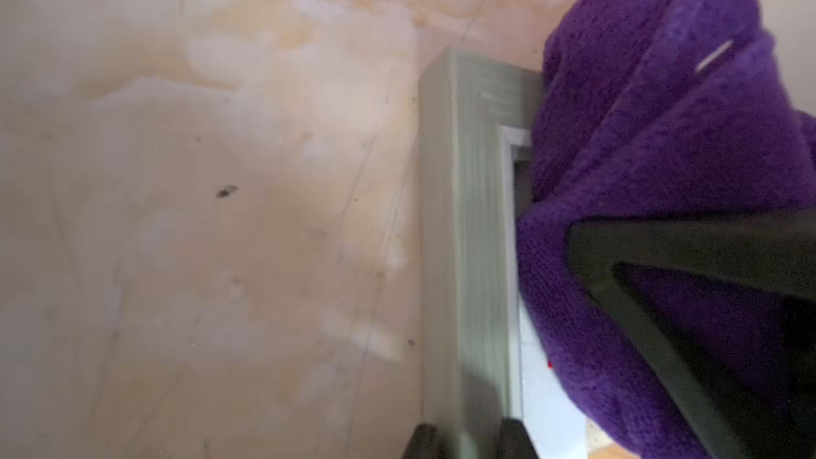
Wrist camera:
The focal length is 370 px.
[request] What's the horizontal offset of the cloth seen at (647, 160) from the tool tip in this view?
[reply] Right 4 centimeters
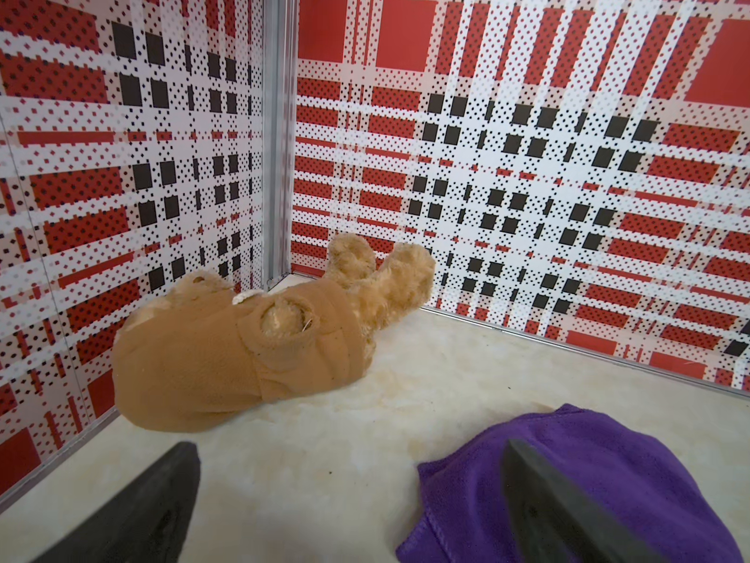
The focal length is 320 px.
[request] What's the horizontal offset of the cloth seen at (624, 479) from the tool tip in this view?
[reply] Right 17 centimeters
